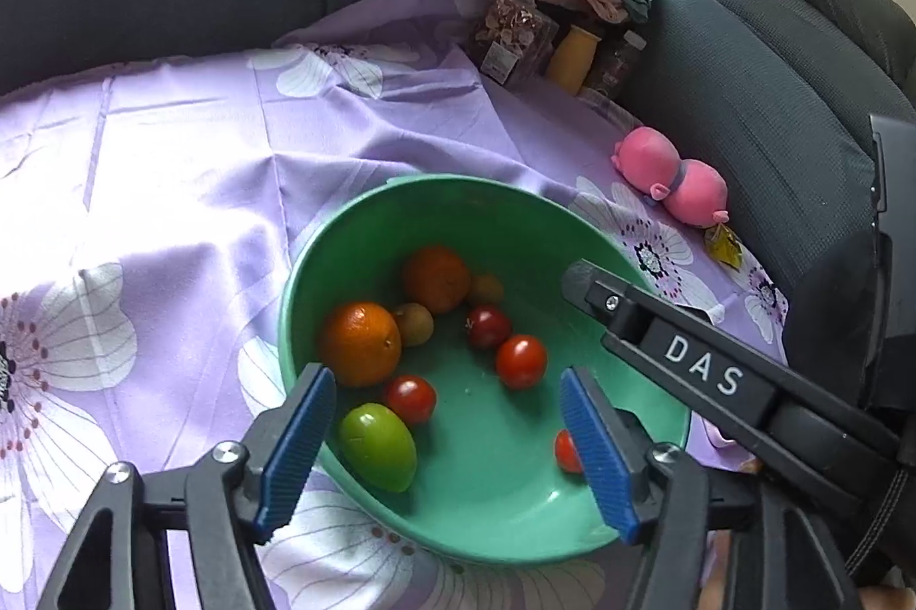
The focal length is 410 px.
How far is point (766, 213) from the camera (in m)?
0.497
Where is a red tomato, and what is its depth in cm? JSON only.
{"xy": [522, 356], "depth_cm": 22.9}
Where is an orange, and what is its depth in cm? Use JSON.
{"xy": [359, 344], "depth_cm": 19.0}
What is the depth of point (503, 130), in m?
0.408
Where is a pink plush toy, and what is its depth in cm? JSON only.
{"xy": [689, 187], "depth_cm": 46.0}
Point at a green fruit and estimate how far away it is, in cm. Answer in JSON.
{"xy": [378, 449], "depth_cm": 16.9}
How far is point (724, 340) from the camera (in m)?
0.077
